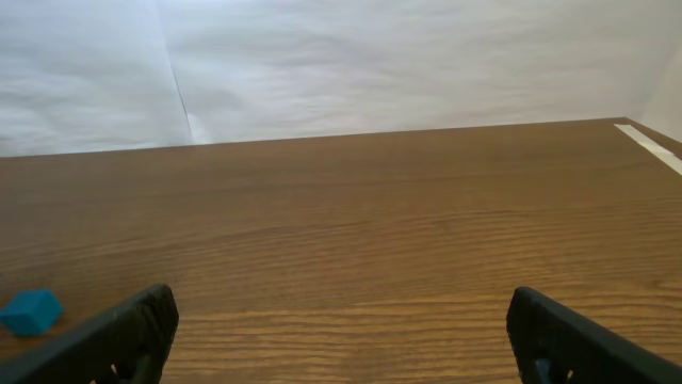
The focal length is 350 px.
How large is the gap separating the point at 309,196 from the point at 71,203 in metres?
0.332

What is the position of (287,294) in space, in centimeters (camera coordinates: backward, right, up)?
(-32.6, -4.9, -9.3)

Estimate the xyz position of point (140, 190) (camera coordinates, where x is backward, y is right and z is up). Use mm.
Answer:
(-502, -288, 8)

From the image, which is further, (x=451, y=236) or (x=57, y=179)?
(x=57, y=179)

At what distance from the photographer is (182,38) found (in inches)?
21.05

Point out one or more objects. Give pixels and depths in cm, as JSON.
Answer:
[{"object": "teal cube", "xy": [30, 312], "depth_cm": 29.0}, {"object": "white wall", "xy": [405, 63], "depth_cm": 56.9}]

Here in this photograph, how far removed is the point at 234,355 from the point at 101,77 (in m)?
0.524

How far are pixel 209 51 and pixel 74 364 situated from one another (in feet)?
1.865

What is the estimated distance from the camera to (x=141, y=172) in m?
0.550

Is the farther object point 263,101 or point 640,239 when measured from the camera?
point 263,101

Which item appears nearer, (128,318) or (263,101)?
(128,318)

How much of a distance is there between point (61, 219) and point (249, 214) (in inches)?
9.80

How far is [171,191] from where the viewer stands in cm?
49.5

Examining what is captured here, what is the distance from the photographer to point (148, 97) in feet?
1.910

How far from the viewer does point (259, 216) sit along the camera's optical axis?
0.435 m

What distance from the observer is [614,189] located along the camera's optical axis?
449 millimetres

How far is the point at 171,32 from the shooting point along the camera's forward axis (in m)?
0.529

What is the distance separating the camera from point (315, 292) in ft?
1.074
